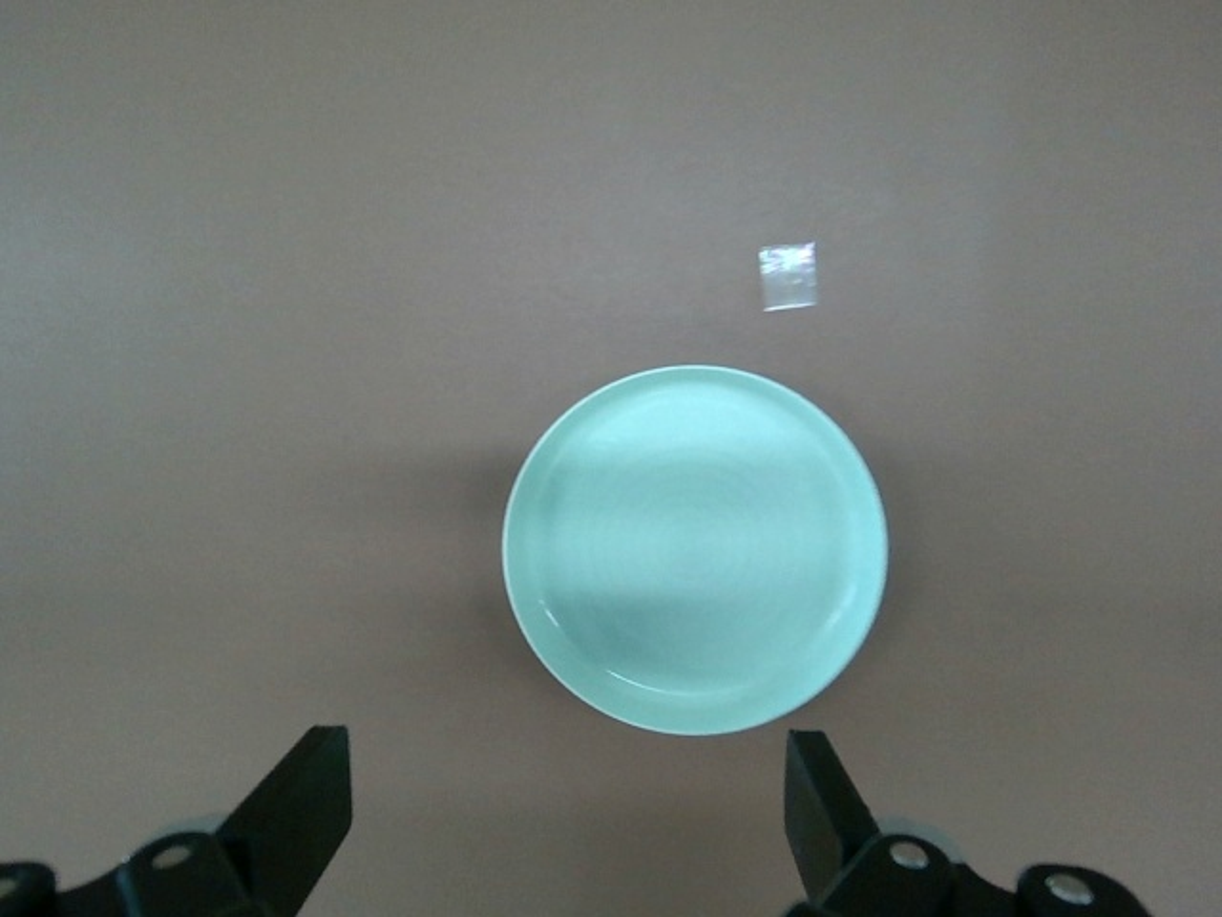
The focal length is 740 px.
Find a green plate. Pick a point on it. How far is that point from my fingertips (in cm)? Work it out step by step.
Where the fingertips would meet: at (570, 746), depth ≈ 16.4 cm
Green plate: at (694, 549), depth ≈ 37.1 cm
Forward = object depth - fingertip depth = 37.1 - 16.4 = 20.7 cm
Right of the fingertips ≈ 4.9 cm
Down from the fingertips ≈ -2.1 cm
Total distance = √(forward² + right² + down²) = √(20.7² + 4.9² + (-2.1)²) = 21.4 cm
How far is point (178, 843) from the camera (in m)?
0.105
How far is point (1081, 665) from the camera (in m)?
0.367
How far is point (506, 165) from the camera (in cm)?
35.3
